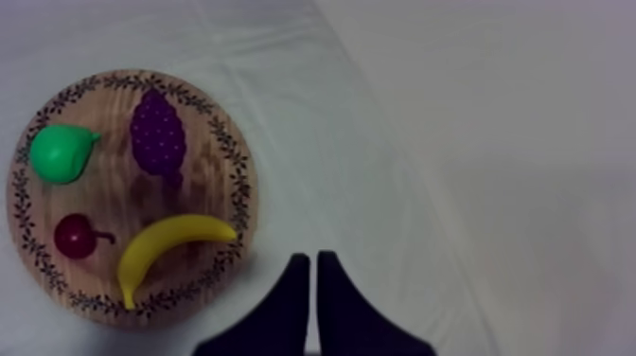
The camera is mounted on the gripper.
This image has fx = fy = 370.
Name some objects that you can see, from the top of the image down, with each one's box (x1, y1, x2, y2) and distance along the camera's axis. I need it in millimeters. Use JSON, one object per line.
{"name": "round wooden board", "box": [7, 70, 257, 328], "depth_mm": 425}
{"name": "purple grape bunch", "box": [130, 88, 186, 189], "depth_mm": 361}
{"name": "green pear", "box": [29, 125, 99, 184], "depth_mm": 297}
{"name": "yellow banana", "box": [117, 214, 237, 310], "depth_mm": 350}
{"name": "red cherry", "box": [54, 214, 115, 259], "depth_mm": 296}

